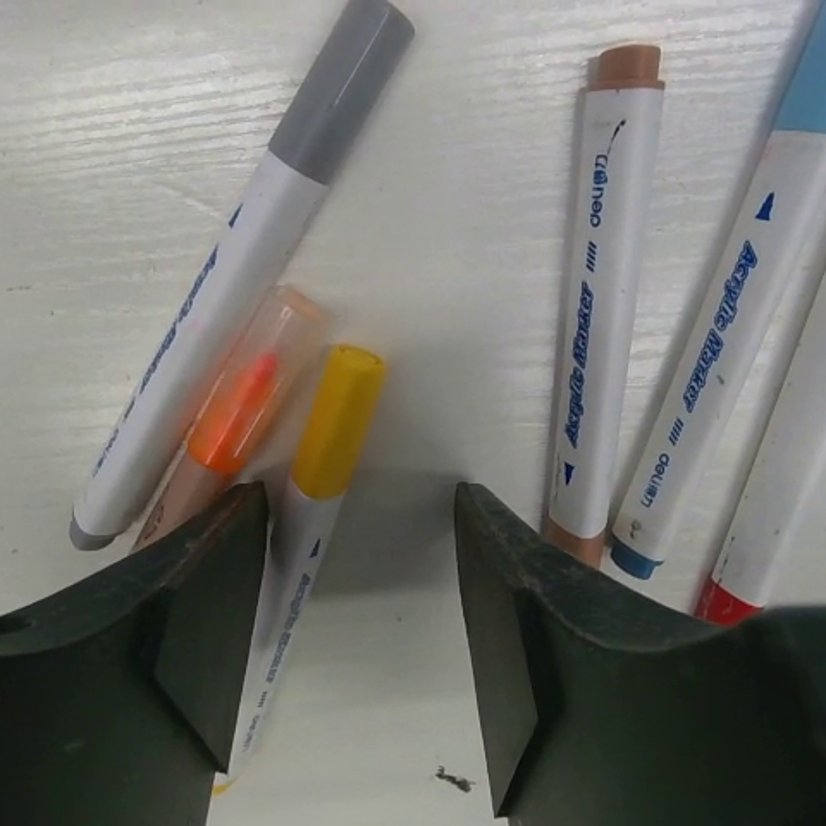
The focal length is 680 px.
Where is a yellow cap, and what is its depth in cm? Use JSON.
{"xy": [329, 451], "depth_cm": 13.8}
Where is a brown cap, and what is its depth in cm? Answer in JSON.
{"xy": [627, 67], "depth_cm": 11.3}
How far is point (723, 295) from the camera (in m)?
0.129
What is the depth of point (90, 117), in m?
0.121
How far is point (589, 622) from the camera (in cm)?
7.4
